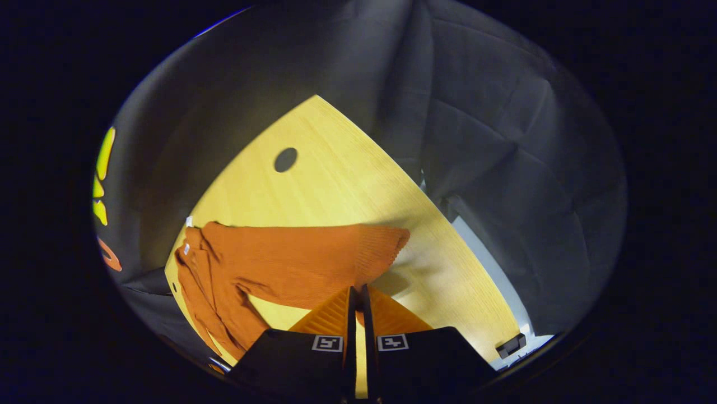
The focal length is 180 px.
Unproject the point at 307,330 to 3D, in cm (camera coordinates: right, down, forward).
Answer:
(-2.9, 7.8, 7.5)

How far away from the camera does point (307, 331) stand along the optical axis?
0.241 feet

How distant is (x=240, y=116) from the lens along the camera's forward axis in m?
0.269

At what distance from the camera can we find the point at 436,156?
1.944 ft

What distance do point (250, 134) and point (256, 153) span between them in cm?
7.5

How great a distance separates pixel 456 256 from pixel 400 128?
0.518 meters

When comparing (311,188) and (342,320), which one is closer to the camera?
(342,320)

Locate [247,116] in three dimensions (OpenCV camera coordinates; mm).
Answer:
(-241, -217, 284)

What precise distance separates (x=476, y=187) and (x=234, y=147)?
0.758m

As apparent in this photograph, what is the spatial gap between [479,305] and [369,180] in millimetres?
246

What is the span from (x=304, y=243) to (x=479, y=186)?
1.956 ft

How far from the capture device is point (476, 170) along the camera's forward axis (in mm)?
494

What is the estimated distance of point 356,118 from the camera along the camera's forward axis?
0.467 m

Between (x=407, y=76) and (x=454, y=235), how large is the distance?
1.484 ft

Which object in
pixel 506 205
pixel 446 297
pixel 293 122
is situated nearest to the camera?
pixel 446 297

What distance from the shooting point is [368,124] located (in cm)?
52.0

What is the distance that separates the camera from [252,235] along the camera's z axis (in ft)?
0.889

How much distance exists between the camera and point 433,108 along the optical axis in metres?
0.423

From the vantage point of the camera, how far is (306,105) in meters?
0.325

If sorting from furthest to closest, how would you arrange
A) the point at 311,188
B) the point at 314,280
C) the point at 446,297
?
1. the point at 311,188
2. the point at 314,280
3. the point at 446,297

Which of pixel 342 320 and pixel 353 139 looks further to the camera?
pixel 353 139

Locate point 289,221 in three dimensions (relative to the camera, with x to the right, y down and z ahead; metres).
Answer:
(-0.108, 0.026, 0.260)

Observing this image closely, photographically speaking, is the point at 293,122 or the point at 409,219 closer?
the point at 409,219
